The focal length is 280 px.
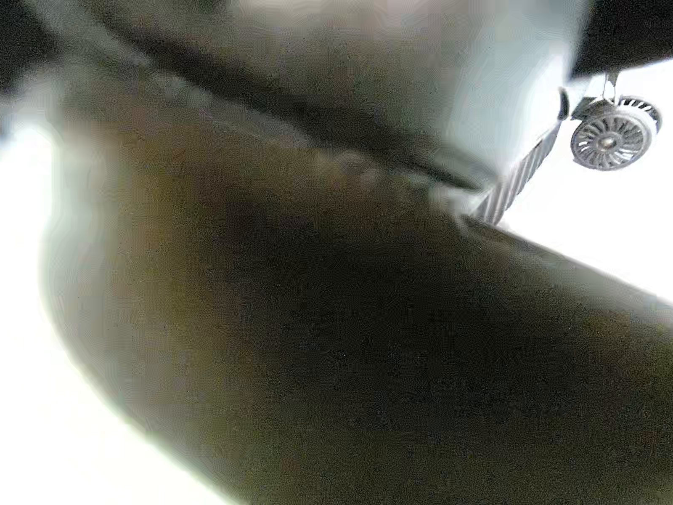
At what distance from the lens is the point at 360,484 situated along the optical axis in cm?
6.6

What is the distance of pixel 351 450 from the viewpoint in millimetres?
81

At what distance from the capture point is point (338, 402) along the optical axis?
0.101 meters

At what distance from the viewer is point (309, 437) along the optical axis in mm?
100

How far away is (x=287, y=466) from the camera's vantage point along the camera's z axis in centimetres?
6.4

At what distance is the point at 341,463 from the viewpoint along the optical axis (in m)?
0.067
